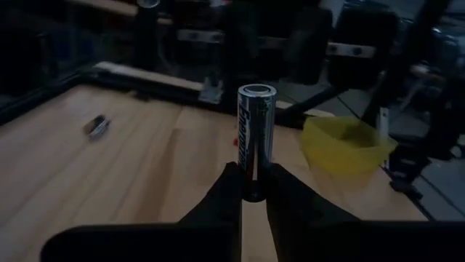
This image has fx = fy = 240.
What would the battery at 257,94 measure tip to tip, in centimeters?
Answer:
5.0
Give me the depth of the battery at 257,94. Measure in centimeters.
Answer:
8.7
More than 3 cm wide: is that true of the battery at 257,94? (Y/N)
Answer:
N
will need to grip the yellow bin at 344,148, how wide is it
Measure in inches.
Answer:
8.1
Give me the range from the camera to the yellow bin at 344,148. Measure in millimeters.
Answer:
451
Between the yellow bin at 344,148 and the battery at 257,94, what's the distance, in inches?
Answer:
16.5
